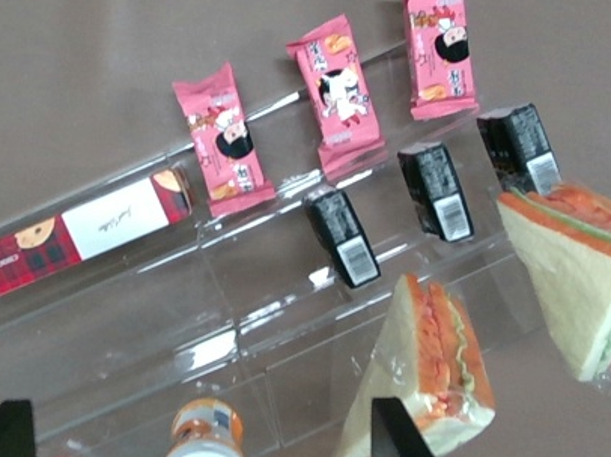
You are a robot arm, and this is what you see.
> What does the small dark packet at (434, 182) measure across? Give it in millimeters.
The true width of the small dark packet at (434, 182) is 36 millimeters.
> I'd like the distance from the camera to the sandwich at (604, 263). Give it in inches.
In camera coordinates, the sandwich at (604, 263) has a depth of 13 inches.
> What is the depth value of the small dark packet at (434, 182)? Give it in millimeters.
Seen from the camera, the small dark packet at (434, 182) lies at a depth of 418 millimeters.
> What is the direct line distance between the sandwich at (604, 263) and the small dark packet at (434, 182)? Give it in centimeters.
Taking depth into account, the sandwich at (604, 263) and the small dark packet at (434, 182) are 12 centimeters apart.
